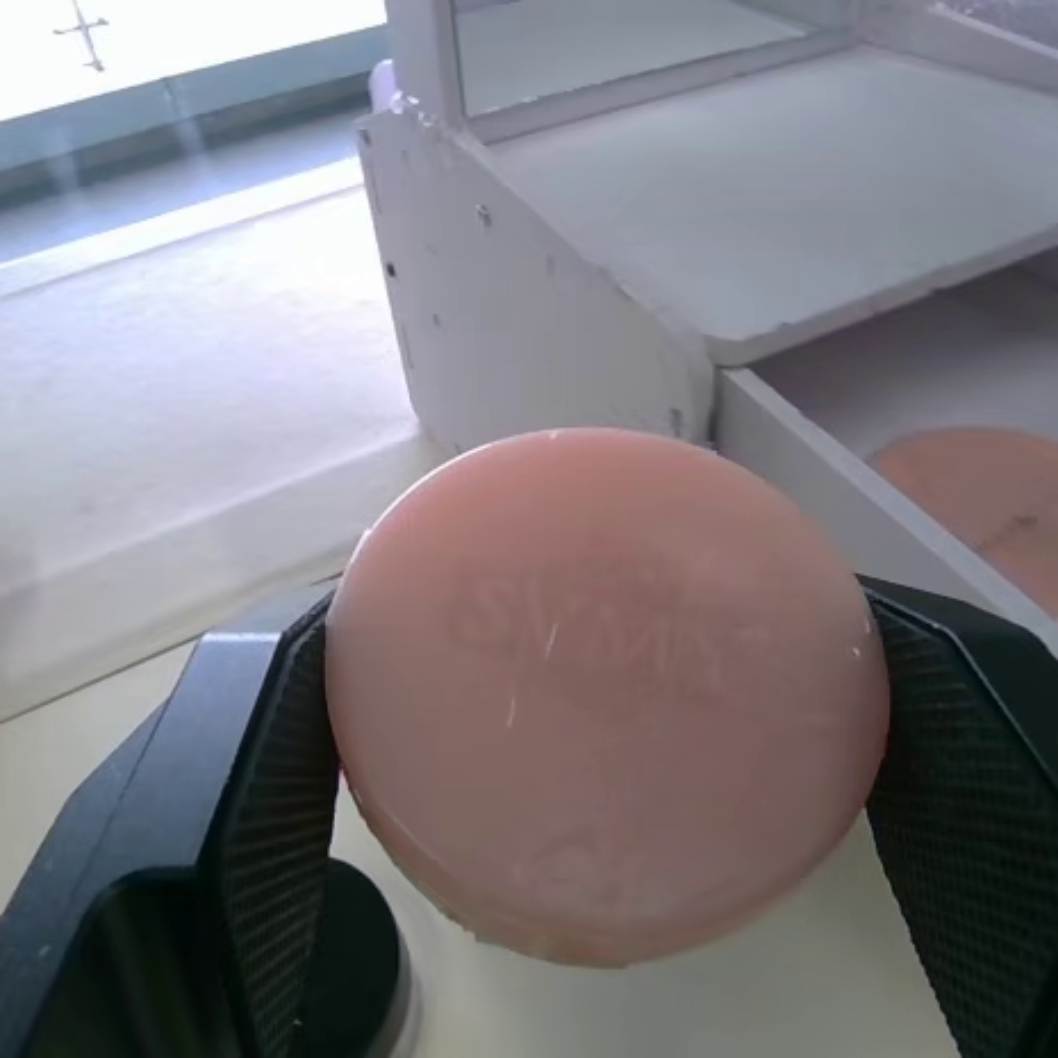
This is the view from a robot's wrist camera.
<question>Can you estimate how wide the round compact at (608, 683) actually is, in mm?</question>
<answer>Close to 54 millimeters.</answer>
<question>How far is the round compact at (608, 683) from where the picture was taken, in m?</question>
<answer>Around 0.085 meters.</answer>
